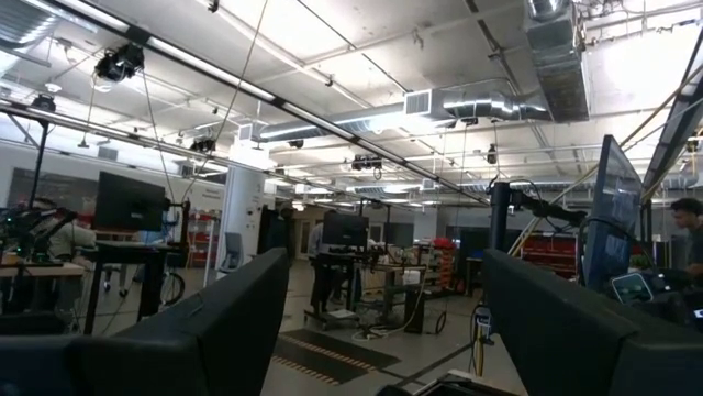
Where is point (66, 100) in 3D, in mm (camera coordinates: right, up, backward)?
(-3207, 1120, -3918)

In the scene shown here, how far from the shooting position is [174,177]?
4.305m

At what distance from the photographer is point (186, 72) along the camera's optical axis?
10.879 ft

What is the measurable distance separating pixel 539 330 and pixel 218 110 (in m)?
4.316

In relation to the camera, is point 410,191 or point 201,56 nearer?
point 201,56

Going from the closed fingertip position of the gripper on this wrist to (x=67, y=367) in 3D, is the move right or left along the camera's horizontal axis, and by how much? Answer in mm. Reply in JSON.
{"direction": "left", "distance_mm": 39}

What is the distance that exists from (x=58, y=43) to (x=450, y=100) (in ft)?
11.198

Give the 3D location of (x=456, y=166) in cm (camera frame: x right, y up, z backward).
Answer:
(134.4, 45.7, -469.1)

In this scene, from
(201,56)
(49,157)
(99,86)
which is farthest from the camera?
(49,157)

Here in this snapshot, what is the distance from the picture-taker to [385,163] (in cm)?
462.4

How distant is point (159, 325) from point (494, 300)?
80 millimetres

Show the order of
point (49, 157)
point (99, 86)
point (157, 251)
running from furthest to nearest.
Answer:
point (49, 157) → point (99, 86) → point (157, 251)

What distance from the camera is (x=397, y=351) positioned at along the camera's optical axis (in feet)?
9.441

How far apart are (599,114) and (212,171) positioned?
4245 millimetres

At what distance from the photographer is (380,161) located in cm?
459.8

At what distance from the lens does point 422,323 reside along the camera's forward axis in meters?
3.484

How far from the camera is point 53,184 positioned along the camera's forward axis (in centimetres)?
377.3

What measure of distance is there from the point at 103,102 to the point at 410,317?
406.0 centimetres

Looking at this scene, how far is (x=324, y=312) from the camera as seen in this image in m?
3.500

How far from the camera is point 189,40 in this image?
2922 mm

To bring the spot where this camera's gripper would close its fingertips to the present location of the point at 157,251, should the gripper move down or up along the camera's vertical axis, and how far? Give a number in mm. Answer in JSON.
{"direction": "down", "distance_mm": 339}

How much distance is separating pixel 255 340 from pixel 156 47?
3.191m

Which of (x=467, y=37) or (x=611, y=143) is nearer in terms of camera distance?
(x=611, y=143)

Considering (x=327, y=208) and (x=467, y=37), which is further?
(x=327, y=208)

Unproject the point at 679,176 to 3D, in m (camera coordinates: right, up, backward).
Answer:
(3.278, 0.250, -3.551)

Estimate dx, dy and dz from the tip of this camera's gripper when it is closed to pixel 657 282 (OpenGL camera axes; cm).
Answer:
(38.5, -8.6, -34.9)

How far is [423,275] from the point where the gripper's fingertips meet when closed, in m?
3.480
